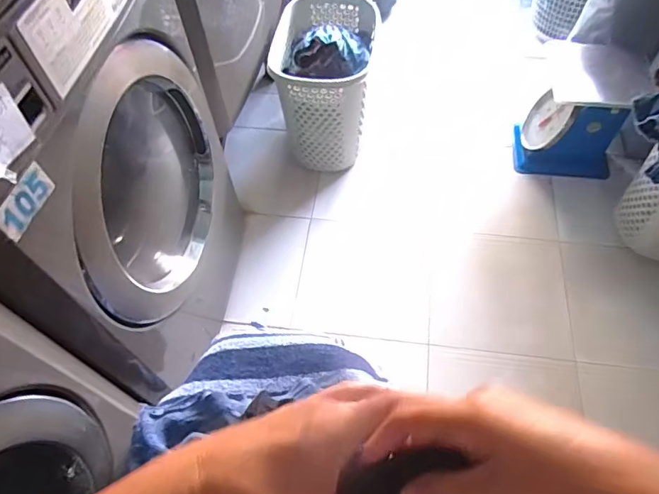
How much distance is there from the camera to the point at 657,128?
1112mm

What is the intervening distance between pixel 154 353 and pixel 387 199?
88.0 cm

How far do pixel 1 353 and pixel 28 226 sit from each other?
159 millimetres

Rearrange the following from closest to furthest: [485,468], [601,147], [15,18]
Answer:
[485,468] → [15,18] → [601,147]

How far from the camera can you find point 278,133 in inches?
64.18

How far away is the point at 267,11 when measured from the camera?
146.8 centimetres

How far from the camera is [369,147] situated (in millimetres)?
1702

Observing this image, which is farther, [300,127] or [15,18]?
[300,127]

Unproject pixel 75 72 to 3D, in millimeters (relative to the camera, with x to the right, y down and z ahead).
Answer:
(-333, -228, 638)

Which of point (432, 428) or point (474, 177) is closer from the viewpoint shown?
point (432, 428)

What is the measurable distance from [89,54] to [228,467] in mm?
616

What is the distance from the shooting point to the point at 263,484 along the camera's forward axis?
10.09 inches

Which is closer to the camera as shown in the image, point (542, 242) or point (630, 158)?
point (542, 242)

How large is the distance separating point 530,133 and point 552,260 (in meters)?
0.450

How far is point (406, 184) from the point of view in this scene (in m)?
1.626

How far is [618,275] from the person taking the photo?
4.637ft

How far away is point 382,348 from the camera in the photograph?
1305mm

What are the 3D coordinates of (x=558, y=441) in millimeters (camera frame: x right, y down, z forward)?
(99, 84, 203)

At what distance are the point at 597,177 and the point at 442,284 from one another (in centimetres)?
62.9

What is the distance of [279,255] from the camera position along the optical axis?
1.478 meters

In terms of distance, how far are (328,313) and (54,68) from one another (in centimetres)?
96.7

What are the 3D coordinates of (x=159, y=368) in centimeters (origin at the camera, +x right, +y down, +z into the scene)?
(-40.2, 28.7, 112.6)

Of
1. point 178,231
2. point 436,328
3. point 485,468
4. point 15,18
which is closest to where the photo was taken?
point 485,468
